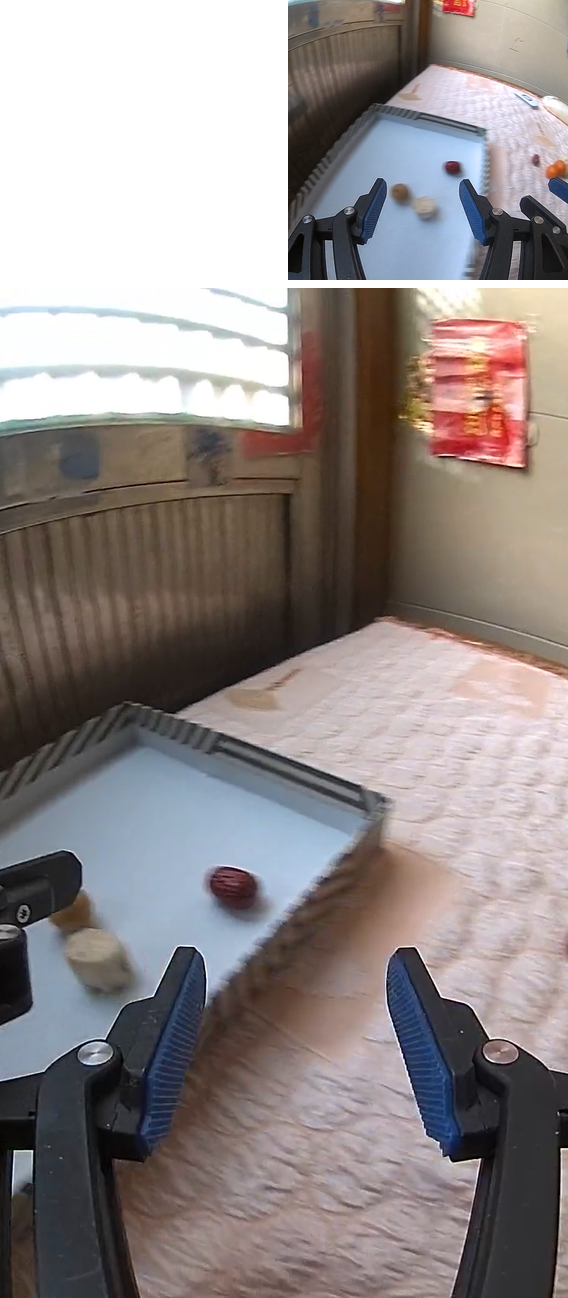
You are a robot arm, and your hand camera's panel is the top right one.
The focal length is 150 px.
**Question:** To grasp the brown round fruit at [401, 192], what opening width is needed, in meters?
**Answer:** 0.025 meters

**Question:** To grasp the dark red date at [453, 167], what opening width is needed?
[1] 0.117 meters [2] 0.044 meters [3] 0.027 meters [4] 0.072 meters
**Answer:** [3] 0.027 meters

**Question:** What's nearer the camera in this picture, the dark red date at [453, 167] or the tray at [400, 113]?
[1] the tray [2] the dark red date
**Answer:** [2] the dark red date

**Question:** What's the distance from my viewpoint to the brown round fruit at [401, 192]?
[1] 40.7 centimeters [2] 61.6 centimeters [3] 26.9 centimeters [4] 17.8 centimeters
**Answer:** [4] 17.8 centimeters

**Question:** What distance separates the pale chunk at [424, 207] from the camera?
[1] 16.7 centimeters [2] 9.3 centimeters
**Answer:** [1] 16.7 centimeters

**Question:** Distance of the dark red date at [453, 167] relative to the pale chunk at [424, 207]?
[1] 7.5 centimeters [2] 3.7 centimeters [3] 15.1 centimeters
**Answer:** [1] 7.5 centimeters

